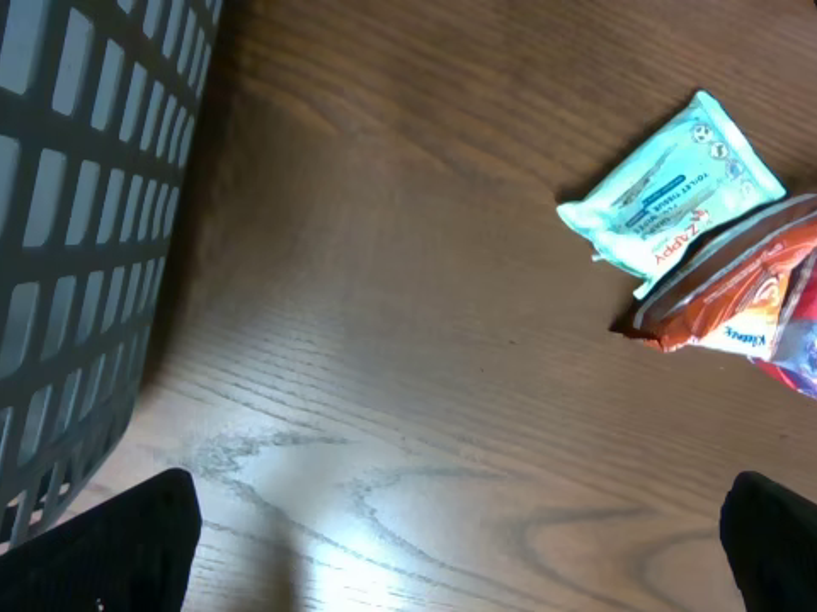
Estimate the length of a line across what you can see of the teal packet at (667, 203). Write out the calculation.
Physical size ≈ 12.3 cm
Endpoints: (603, 258), (745, 139)
Size in the image = sqrt((745 - 603)^2 + (258 - 139)^2) = 185 px
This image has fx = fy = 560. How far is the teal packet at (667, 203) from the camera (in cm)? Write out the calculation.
Depth = focal length * physical size / size in the image = 560 * 12.3 / 185 = 37.2 cm
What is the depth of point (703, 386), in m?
0.391
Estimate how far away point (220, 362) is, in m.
0.339
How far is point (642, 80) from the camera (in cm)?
36.0
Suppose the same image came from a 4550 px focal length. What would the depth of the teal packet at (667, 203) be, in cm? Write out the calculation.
Depth = focal length * physical size / size in the image = 4550 * 12.3 / 185 = 302.5 cm
